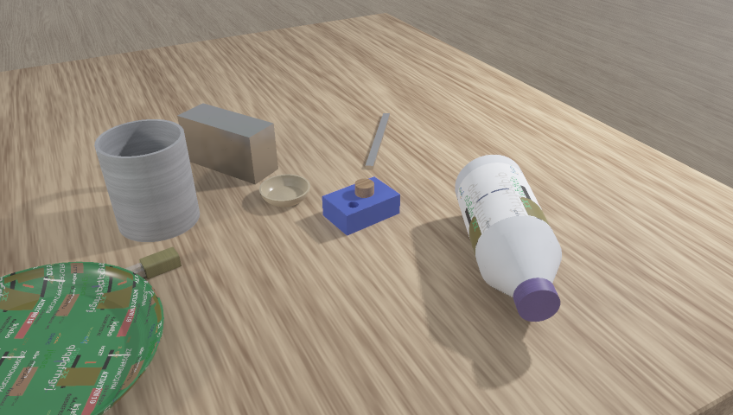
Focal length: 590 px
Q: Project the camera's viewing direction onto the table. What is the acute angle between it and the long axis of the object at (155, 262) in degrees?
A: 54
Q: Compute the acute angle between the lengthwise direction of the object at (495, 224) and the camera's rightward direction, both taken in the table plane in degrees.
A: 88
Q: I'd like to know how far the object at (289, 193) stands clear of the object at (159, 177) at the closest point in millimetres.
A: 59
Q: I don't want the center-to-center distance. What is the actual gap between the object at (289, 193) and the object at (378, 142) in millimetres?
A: 74
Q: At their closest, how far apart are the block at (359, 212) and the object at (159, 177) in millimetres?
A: 118
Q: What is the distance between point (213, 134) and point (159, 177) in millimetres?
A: 121
